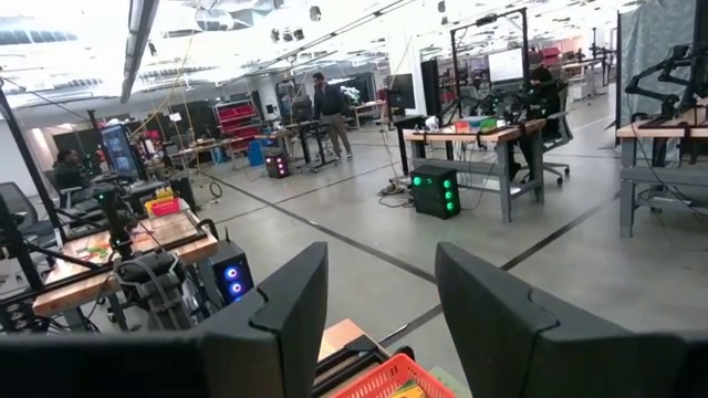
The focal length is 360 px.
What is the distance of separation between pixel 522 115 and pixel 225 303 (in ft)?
10.28

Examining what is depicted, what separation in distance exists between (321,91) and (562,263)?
4467 mm

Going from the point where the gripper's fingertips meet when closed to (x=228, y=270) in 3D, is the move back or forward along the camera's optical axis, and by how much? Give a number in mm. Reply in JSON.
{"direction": "forward", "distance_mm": 2430}

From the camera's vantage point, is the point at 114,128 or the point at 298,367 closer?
the point at 298,367

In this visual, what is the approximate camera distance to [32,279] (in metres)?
1.62

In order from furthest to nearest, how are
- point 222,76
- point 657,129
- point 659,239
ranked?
1. point 222,76
2. point 659,239
3. point 657,129

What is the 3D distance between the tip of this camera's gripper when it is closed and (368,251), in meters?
3.29

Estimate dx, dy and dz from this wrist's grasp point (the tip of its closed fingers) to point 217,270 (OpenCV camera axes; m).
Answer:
(-0.950, 0.495, 2.391)

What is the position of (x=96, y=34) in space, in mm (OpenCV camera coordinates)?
(-3076, -1949, 4291)

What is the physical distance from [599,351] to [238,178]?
22.200 feet

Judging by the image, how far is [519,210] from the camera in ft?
11.71

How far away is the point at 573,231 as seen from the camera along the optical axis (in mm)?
2971

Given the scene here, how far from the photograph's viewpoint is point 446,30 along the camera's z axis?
14.508 feet

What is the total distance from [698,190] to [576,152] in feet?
7.65

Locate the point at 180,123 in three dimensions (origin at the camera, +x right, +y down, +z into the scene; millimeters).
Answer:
(-2702, -1158, 5647)

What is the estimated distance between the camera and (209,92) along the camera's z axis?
579.5 centimetres

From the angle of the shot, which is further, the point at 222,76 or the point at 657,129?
the point at 222,76

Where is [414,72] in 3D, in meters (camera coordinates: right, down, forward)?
(0.736, -1.474, 4.257)

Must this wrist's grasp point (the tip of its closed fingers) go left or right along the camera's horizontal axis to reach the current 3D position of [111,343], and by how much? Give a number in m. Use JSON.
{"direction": "left", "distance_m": 0.035}

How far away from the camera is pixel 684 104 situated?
8.060 ft

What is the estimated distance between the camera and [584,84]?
554.5cm

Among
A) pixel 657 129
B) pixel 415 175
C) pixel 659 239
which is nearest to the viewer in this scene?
pixel 657 129

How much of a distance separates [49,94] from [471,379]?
6.04 meters

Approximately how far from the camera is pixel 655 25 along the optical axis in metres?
3.27

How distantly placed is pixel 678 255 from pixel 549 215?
1.03m

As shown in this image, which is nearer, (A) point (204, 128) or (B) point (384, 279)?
(B) point (384, 279)

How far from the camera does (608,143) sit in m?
5.01
